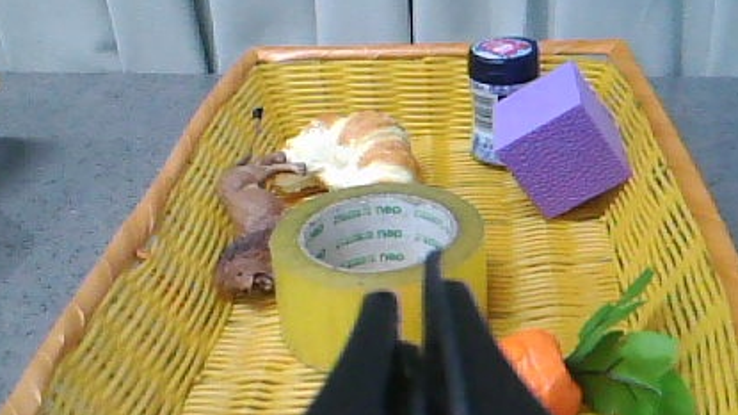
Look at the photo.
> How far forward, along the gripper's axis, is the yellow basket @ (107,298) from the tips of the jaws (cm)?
roughly 24.4 centimeters
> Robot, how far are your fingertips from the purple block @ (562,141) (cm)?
roughly 40.5 centimeters
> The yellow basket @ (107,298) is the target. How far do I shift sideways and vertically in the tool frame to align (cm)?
left 13.7 centimeters, down 14.6 centimeters
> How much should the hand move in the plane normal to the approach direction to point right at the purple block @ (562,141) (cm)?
right 8.8 centimeters, down 12.3 centimeters
